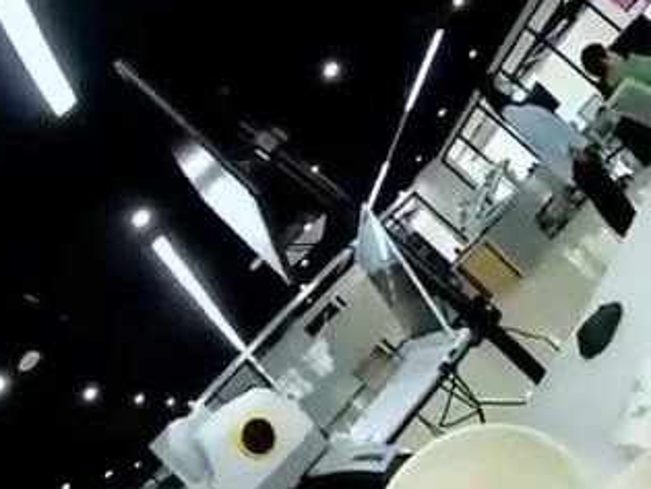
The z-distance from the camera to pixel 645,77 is 1.6 m.
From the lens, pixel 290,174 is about 0.9 m away.
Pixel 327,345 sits 5.9 m from the camera.
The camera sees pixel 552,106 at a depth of 3.9 m.
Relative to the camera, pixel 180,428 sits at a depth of 0.3 m.
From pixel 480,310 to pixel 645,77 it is 1.8 m.
